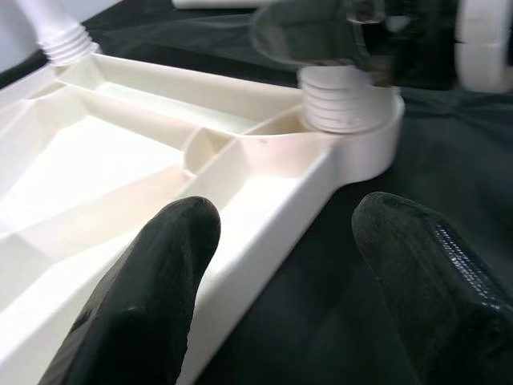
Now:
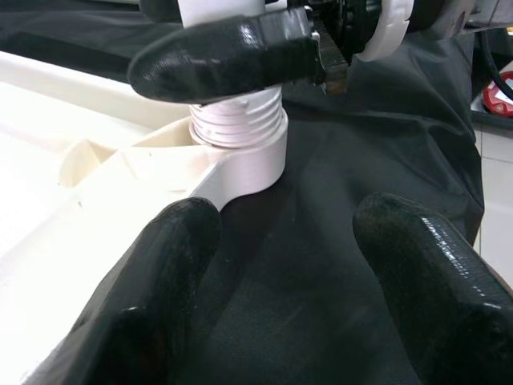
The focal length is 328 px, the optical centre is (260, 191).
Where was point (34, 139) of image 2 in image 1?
[159, 131]
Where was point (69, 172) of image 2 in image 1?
[190, 159]
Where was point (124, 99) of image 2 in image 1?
[234, 94]
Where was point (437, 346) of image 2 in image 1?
on the gripper
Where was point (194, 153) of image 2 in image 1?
[305, 140]
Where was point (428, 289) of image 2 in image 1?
on the gripper
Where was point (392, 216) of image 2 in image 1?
on the gripper
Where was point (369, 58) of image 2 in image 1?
moved
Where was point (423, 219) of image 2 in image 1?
on the gripper
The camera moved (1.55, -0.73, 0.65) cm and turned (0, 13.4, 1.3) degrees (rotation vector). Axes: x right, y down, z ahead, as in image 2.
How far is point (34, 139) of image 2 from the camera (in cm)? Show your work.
Match in image 1: (159, 131)
Lens distortion: small
Corrected for the turn = (159, 131) rotated by (0, -13.4, -1.3) degrees = (65, 128)
Parallax in x = 65 − 34 = 31 px
Pixels from centre = 65 − 260 = -195 px
Depth = (focal length × move right − pixels from centre × move ahead) / parallax = (328 × 1.55 − (-195) × 0.65) / 31 = (508.4 − (-126.75)) / 31 = 635.15 / 31 = 20.5 cm
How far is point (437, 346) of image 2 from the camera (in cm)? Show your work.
Match in image 1: it moves with the camera, so can't triangulate
Estimated depth ≈ 6.3 cm
